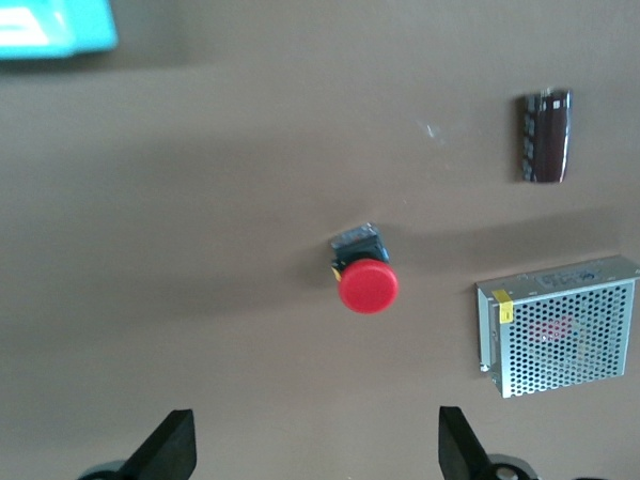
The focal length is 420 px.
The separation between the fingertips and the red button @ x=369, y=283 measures 0.113 metres.
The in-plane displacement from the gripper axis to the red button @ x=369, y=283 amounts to 0.025 metres right and 0.039 metres up.
